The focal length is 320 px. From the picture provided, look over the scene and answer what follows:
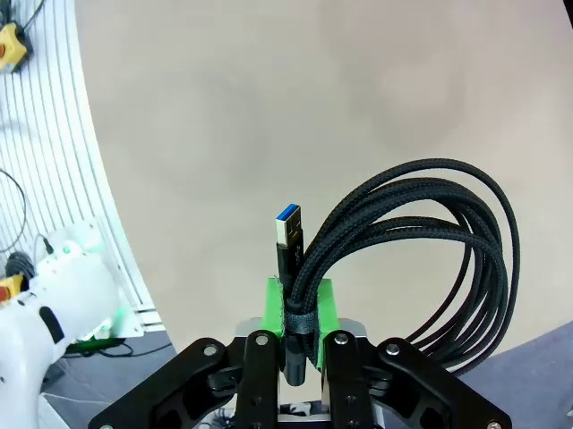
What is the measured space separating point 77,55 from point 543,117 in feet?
2.317

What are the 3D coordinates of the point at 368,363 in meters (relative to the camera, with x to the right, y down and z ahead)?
(0.027, 0.048, 0.101)

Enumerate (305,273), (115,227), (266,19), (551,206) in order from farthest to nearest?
(115,227) > (551,206) > (266,19) > (305,273)

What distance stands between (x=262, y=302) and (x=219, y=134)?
0.621 feet

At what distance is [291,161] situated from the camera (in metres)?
0.316

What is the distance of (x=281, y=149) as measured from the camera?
1.029ft

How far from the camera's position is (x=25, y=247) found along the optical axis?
0.556m

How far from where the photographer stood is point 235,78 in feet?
0.977

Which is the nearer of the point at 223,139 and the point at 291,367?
the point at 291,367

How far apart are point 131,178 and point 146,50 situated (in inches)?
5.67

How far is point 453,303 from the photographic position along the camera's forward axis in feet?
1.112

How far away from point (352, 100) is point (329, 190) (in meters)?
0.092

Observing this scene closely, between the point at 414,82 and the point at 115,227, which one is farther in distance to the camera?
the point at 115,227

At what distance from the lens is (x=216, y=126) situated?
313 millimetres

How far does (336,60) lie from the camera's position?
0.935 feet

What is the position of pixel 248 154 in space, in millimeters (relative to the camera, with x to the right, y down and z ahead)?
(-40, -67, 318)

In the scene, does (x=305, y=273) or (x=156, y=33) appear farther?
(x=156, y=33)

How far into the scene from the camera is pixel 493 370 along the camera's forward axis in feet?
4.471

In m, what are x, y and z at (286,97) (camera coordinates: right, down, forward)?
(-0.002, -0.119, 0.299)

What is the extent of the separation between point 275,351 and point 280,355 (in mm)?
15

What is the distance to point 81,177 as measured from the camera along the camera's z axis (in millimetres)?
499

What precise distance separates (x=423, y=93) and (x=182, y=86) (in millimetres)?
242

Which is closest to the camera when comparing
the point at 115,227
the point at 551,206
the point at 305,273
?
the point at 305,273
